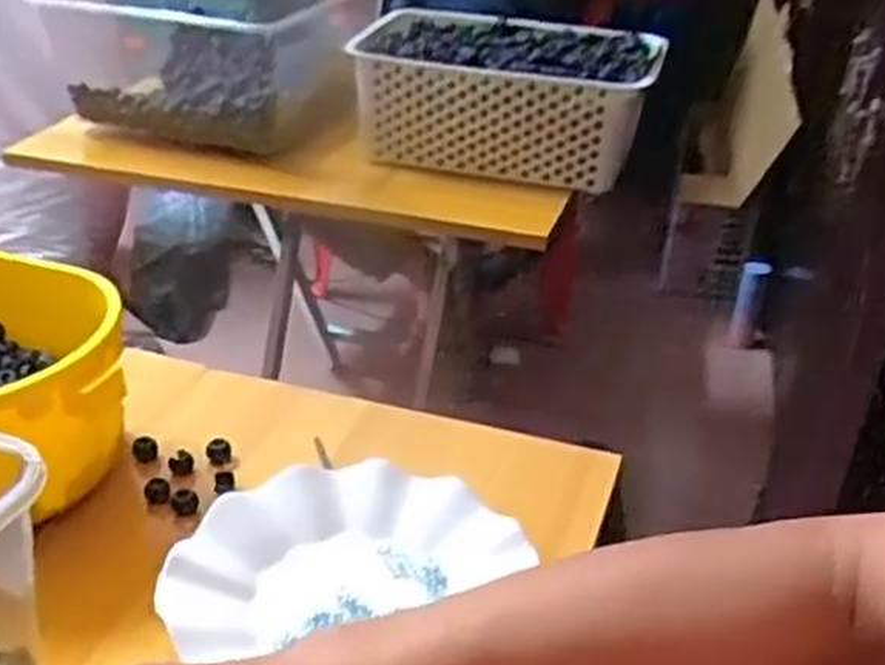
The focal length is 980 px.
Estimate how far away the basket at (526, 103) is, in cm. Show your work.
Endpoints: (349, 43), (653, 84)
True size ≈ 32.3 cm
Size in pixels = √((653 - 349)² + (84 - 43)²) = 307 px
Depth = focal length · true size / size in pixels = 980 · 32.3 / 307 = 103.1 cm
